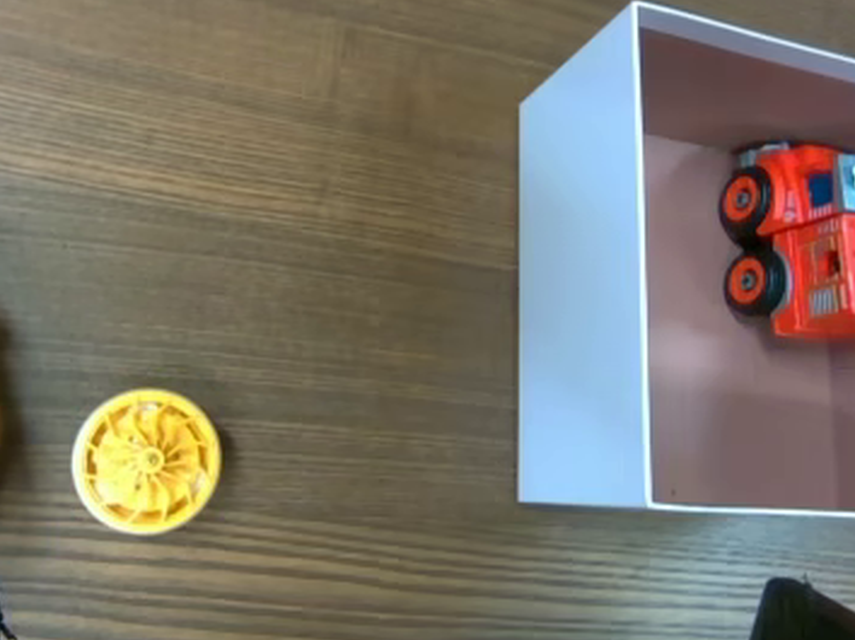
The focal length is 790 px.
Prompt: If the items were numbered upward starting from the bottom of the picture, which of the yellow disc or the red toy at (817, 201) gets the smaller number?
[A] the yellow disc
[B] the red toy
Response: A

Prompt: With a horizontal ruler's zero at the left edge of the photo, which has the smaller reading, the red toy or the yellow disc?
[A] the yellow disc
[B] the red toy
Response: A

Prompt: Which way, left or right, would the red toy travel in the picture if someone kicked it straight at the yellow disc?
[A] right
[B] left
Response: B

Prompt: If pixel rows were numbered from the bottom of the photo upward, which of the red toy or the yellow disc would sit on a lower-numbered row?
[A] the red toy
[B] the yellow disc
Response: B

